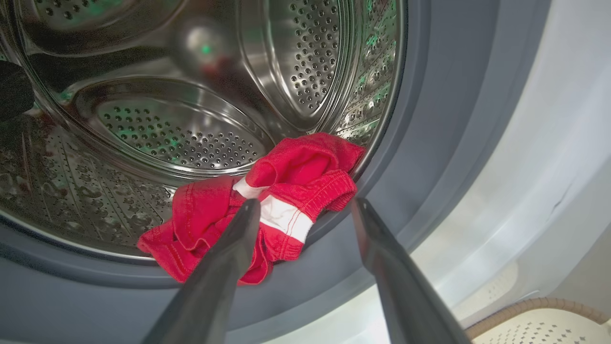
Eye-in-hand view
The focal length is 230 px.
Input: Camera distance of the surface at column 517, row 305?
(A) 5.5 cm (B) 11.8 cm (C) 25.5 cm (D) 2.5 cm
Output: C
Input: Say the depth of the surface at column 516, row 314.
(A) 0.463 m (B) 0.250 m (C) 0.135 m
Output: B
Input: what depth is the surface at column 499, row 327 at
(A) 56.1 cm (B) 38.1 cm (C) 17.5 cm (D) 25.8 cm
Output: D
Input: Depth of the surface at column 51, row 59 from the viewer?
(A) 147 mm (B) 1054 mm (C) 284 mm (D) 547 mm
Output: C
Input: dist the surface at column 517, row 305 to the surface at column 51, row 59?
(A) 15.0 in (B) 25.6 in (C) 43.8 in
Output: B
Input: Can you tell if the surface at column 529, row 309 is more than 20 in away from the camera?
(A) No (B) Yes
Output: A
